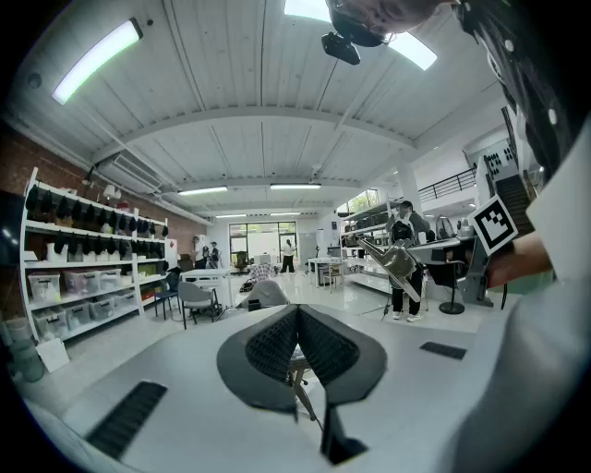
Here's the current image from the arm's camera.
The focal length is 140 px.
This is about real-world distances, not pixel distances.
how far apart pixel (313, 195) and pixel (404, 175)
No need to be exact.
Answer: About 284 cm
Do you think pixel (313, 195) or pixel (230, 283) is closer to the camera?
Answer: Pixel (230, 283)
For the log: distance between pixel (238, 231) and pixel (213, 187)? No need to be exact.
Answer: About 220 cm
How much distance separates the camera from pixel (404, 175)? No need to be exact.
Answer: About 220 cm
